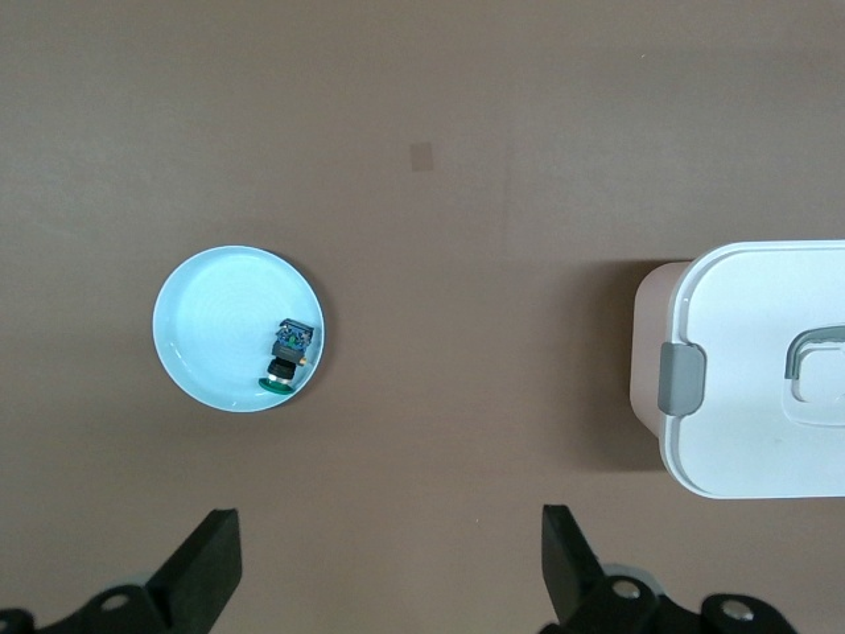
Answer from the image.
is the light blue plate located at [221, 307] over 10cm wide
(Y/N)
Y
